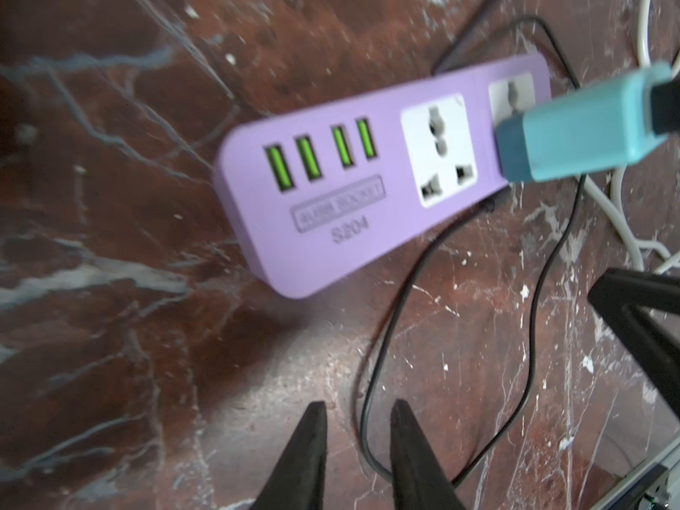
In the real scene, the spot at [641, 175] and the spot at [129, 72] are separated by 40.5 centimeters, point to point.
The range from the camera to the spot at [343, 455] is 13.9 centimeters.
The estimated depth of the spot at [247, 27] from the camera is 10.3 centimeters.
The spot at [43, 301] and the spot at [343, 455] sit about 12.8 centimeters from each other.
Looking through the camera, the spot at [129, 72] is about 9.1 centimeters away.
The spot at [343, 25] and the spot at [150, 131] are 8.5 centimeters apart.
